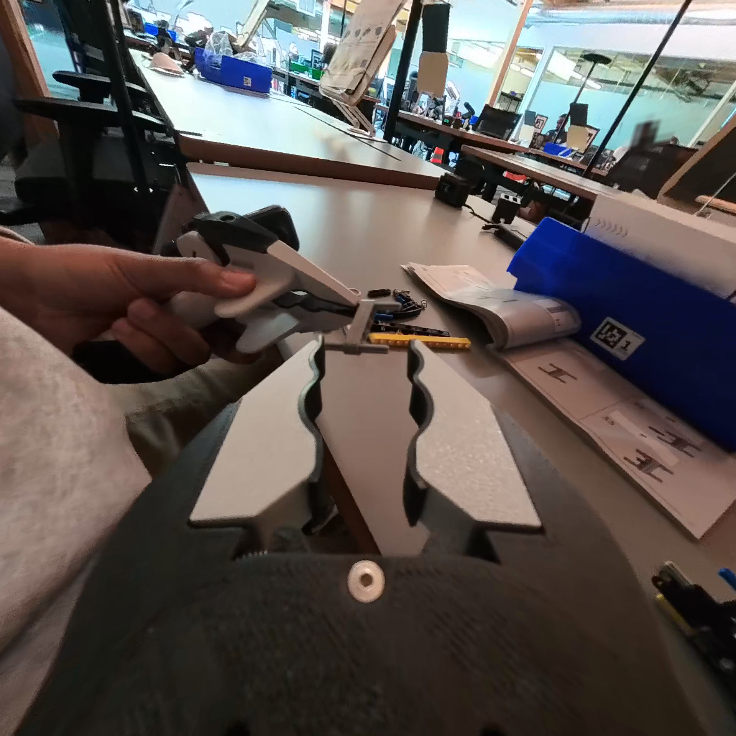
Seen from the camera, point (63,63) lies at a depth of 317.2 cm.
The depth at point (621,297) is 31.2 cm.
The vector from point (378,173) to point (381,501) has a length of 80.2 cm.
Depth-wise, of point (577,321) and point (66,66), the nearer is point (577,321).
Along the camera's viewing axis, point (381,501) is 17.2 cm out.
In terms of distance to the camera, between point (378,173) and point (265,386) the larger belongs to point (378,173).
